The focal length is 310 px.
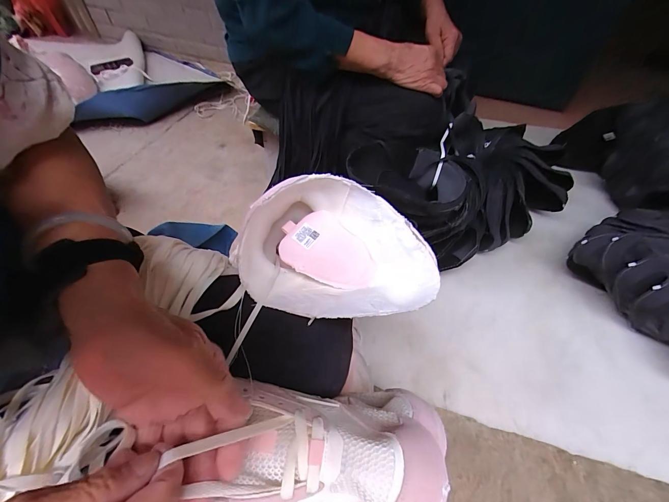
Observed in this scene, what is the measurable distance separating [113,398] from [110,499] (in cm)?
6.7

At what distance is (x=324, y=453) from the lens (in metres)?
0.214

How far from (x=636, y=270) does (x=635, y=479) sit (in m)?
0.371

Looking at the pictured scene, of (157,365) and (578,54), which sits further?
(578,54)

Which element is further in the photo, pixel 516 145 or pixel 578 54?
pixel 578 54

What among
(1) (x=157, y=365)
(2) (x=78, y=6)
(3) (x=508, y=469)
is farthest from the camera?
(2) (x=78, y=6)

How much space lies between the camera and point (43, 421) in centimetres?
22.2

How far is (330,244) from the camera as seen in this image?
0.357m

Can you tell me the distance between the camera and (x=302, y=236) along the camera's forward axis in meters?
0.364

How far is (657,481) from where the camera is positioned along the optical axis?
1.785ft

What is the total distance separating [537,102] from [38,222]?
66.38 inches

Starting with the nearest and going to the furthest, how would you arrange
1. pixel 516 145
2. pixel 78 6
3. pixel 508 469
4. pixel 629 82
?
pixel 508 469 < pixel 516 145 < pixel 629 82 < pixel 78 6

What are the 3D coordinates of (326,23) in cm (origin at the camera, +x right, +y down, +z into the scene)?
(-1.4, -39.6, 54.5)

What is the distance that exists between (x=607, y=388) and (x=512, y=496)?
0.966 ft

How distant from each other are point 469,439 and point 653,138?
86.7 centimetres

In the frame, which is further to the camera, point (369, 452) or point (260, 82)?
point (260, 82)

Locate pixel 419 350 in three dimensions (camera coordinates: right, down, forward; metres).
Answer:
(0.182, 0.212, 0.666)

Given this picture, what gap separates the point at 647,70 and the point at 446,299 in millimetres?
1485

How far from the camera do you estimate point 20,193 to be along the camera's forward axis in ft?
0.759

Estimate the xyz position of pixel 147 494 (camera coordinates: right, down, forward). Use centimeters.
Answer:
(-9.5, 12.4, 15.9)

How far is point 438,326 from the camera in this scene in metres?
0.686

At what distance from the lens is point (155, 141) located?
1.141 m

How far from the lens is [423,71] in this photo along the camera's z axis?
55.5cm
